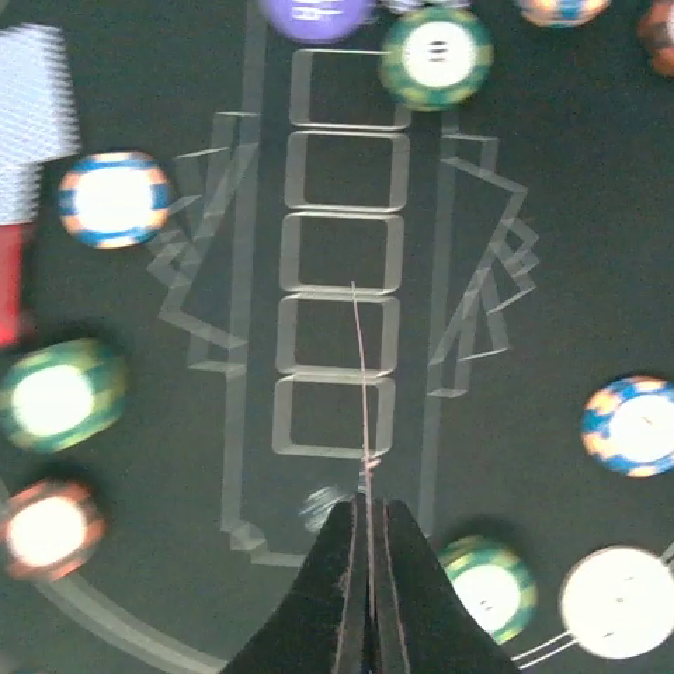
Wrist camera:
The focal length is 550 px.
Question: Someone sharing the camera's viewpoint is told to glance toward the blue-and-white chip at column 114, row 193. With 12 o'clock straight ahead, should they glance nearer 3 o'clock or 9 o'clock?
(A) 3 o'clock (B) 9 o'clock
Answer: B

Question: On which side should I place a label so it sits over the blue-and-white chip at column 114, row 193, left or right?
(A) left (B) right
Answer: A

